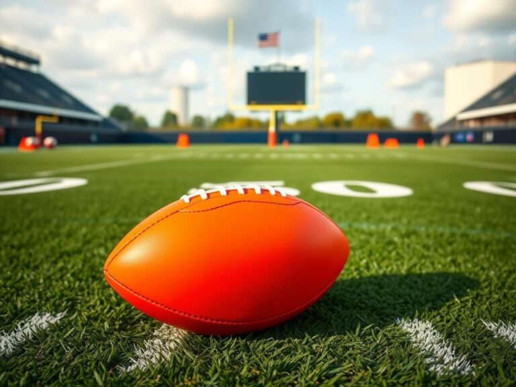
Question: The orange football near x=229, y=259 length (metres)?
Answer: About 0.275 metres.

